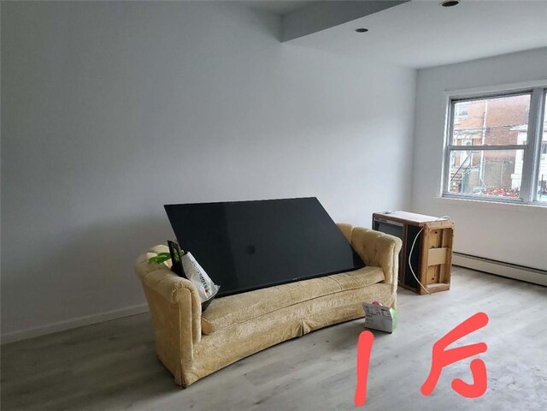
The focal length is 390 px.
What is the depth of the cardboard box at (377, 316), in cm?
280.9
